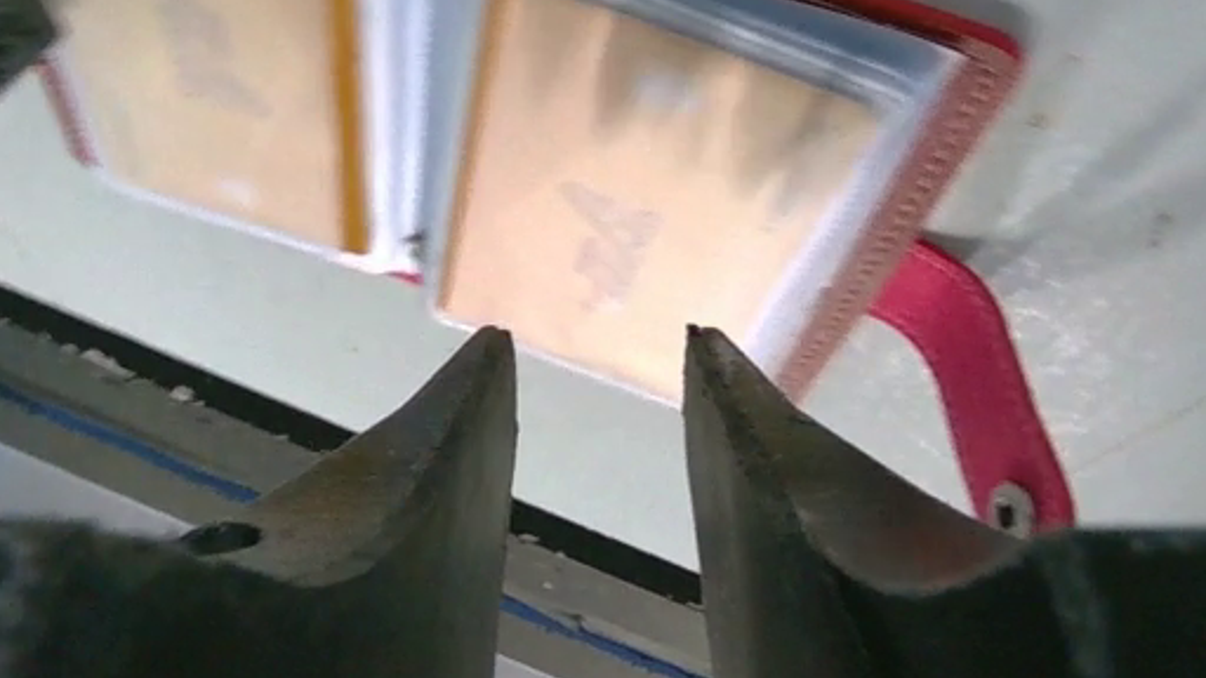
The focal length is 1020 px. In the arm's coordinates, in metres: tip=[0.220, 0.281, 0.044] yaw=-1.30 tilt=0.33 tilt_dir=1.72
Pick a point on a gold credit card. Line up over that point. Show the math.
Gold credit card: at (658, 156)
Where the gripper would land: (647, 231)
Gap right in the picture ≈ 0.002 m
Gap up in the picture ≈ 0.017 m
Picture right, in the arm's axes = (cos(yaw), sin(yaw)) = (cos(-1.30), sin(-1.30)) = (0.267, -0.964)
Picture up, in the arm's axes = (-sin(yaw), cos(yaw)) = (0.964, 0.267)
Move = gap right × picture right + gap up × picture up = 0.002 × (0.267, -0.964) + 0.017 × (0.964, 0.267) = (0.017, 0.003) m
Target = tip + move = (0.220, 0.281) + (0.017, 0.003) = (0.237, 0.284) m
Length of the move = √(0.017² + 0.003²) = 0.017 m
Lined up already (within 0.02 m)? 0.017 < 0.02, so yes
